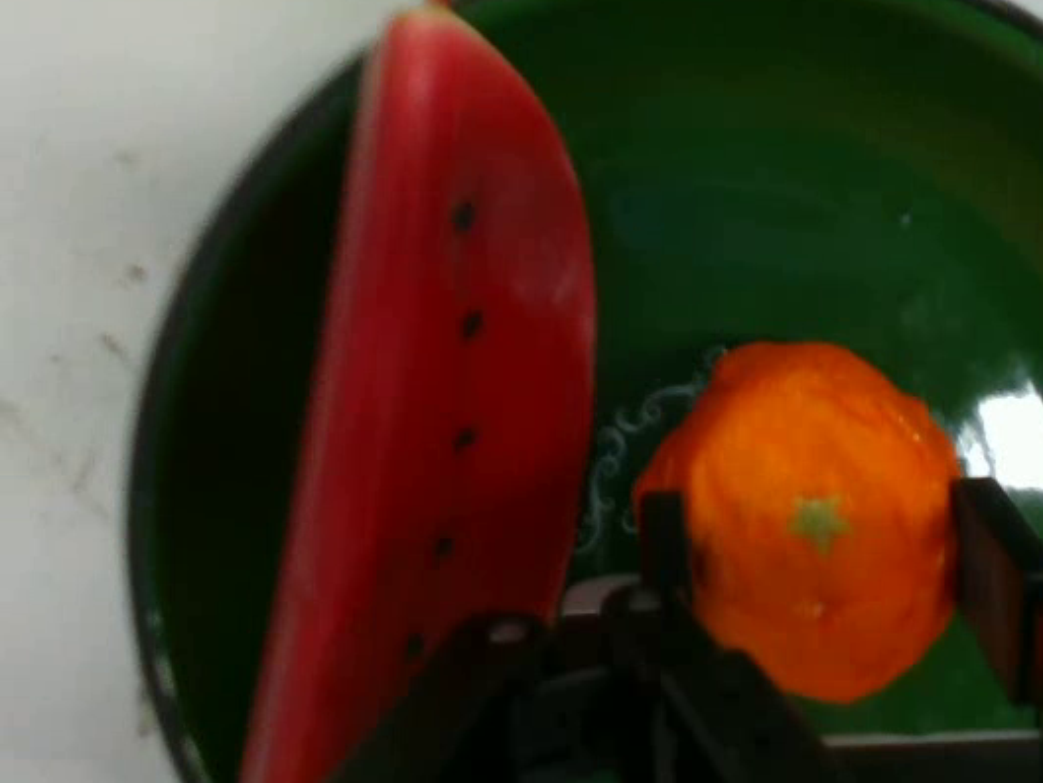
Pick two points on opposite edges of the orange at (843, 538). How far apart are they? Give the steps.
Real span ≈ 5.3 cm
Edge pixels: (685, 423), (949, 616)
Span in the image = √((949 - 685)² + (616 - 423)²) = 327 px
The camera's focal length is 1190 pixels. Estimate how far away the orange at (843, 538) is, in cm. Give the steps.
Depth = focal length × real span / span in the image = 1190 × 5.3 / 327 = 19.3 cm
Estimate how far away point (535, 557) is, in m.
0.23
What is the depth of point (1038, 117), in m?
0.21
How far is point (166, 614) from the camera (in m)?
0.23
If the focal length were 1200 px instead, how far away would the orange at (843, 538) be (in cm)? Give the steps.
Depth = focal length × real span / span in the image = 1200 × 5.3 / 327 = 19.4 cm
